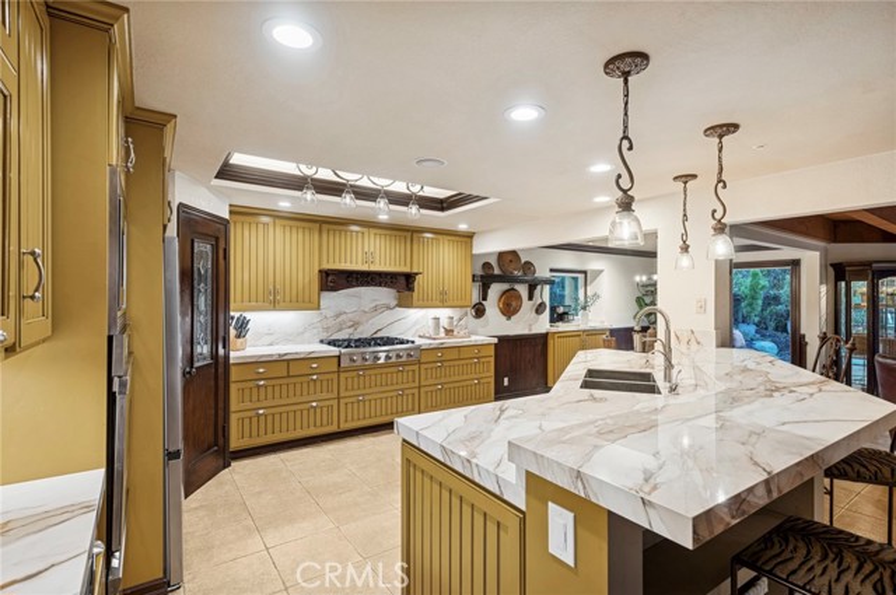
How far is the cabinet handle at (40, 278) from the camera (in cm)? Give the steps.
Opposite edges: (33, 248), (34, 301)
Real span: about 12.6 cm
Apparent span = sqrt((34 - 33)^2 + (301 - 248)^2) = 53 px
Focal length: about 420 px
Depth = focal length * real span / apparent span = 420 * 12.6 / 53 = 99.8 cm
